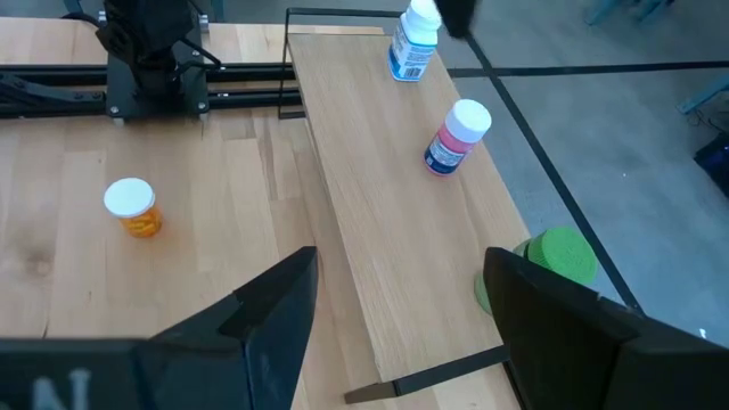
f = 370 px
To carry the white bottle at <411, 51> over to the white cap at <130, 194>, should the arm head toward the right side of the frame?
No.
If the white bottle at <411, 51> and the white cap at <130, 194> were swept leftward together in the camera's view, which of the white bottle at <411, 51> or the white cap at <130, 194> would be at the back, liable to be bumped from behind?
The white bottle.
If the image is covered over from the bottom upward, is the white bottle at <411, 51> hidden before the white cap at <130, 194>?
No.
